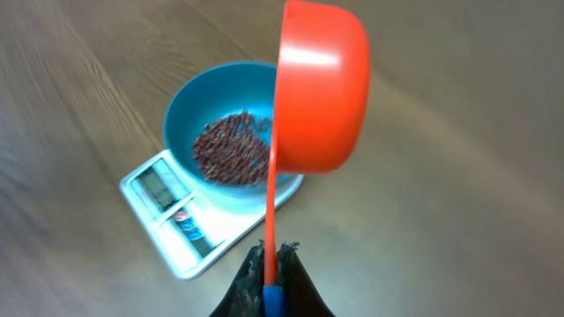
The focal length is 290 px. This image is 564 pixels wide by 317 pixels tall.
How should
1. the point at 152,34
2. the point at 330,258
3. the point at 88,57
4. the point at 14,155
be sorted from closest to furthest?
1. the point at 330,258
2. the point at 14,155
3. the point at 88,57
4. the point at 152,34

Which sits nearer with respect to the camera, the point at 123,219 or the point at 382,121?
the point at 123,219

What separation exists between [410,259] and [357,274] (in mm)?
68

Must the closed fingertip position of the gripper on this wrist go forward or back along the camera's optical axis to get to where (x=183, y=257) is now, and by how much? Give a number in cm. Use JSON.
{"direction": "forward", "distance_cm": 22.0}

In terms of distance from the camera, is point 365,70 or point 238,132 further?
point 238,132

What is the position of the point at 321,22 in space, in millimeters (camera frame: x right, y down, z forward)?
(13, -42, 88)

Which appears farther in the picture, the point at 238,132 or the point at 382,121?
the point at 382,121

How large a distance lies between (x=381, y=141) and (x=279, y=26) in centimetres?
30.5

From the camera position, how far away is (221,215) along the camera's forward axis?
33.4cm

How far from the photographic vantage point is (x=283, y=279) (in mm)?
74

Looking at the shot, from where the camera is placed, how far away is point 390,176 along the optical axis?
0.394 meters

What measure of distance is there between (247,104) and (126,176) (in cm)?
18.8

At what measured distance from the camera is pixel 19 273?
1.039 ft

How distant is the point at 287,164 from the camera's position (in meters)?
0.094

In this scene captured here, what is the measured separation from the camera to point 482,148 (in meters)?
0.423

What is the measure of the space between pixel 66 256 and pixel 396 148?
44.5cm

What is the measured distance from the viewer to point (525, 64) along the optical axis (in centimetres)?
52.1

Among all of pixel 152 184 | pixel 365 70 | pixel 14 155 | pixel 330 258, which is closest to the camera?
pixel 365 70

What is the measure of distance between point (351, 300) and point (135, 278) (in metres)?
0.241

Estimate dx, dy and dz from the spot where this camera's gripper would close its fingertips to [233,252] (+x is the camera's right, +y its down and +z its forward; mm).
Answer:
(-54, 76, 240)

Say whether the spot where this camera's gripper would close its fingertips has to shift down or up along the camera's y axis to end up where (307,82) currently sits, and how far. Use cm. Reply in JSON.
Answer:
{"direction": "up", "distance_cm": 5.6}

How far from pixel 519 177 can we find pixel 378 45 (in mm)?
314

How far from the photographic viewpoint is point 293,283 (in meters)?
0.067

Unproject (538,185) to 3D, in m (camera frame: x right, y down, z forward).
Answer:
(0.360, 0.039, 0.394)

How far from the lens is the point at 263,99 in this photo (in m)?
0.374

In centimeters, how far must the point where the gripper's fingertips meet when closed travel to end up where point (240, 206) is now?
24.7

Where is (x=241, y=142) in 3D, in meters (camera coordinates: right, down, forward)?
(-0.049, -0.019, 0.361)
